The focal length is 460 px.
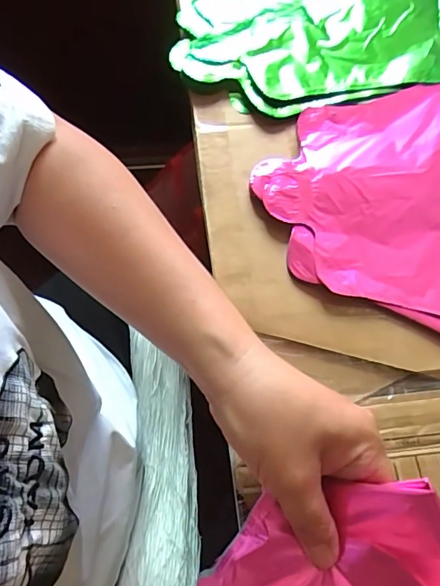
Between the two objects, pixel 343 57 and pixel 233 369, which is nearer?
pixel 233 369

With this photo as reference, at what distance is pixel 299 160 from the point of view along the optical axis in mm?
384

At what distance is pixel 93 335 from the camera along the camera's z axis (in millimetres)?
467

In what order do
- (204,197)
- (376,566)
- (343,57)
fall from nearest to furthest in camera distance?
(376,566)
(204,197)
(343,57)

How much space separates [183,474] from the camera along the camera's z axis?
1.566ft

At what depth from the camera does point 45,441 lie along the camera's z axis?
0.251 meters

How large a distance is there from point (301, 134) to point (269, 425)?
0.877ft

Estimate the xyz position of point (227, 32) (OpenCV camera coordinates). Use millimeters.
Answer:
(4, -249, 450)

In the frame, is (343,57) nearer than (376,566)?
No

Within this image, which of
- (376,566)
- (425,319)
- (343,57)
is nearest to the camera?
(376,566)

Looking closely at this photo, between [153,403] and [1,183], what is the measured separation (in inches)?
11.89

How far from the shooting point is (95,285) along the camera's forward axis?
0.281 m

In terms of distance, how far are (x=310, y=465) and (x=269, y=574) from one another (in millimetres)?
70

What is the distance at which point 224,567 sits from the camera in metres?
0.247

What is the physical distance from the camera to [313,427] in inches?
8.92

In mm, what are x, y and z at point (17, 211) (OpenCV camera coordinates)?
(-136, -54, 294)

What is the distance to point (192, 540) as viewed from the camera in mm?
461

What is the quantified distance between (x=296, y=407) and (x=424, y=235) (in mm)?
210

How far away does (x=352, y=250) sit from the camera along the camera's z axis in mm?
355

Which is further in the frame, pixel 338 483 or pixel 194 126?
pixel 194 126

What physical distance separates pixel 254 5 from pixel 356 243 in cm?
30.0

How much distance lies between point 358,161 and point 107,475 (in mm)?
332

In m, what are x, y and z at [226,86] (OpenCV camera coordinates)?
(0.003, -0.185, 0.419)
